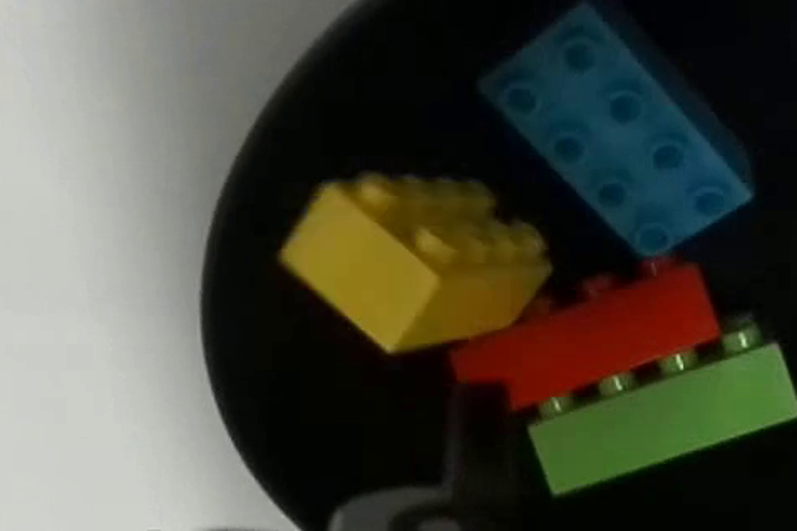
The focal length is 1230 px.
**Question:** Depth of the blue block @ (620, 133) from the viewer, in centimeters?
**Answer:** 26.1

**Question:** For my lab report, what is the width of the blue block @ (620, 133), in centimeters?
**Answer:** 3.2

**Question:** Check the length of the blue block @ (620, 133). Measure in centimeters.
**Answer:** 5.8

